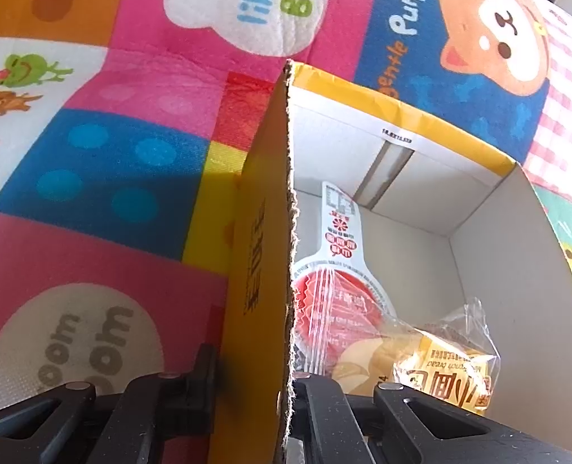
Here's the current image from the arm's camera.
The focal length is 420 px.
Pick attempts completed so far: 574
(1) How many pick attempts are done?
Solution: 574 pick attempts
(2) Depth to the spot at pixel 271,131, please. (Unit: inches)
Solution: 6
(3) How much more remote from the camera is the point at 333,306 than the wrapped bun at 437,362? (Unit: inches)
Solution: 2
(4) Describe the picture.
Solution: A black gripper is at the edge of an open box, yellow outside and pale inside, holding a wrapped baked snack and a red and white item, on a colourful patchwork-patterned surface with cartoon animals.
(5) In this picture, how far from the camera is the spot at pixel 551,105? (Unit: inches)
Solution: 14
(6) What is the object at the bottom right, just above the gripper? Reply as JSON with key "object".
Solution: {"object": "baked snack in a clear plastic wrapper"}
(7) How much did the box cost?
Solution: I can't tell the box's price from the photo.
(8) For this photo, is the spot at pixel 387,72 or the spot at pixel 121,165 closer to the camera?
Solution: spot at pixel 121,165
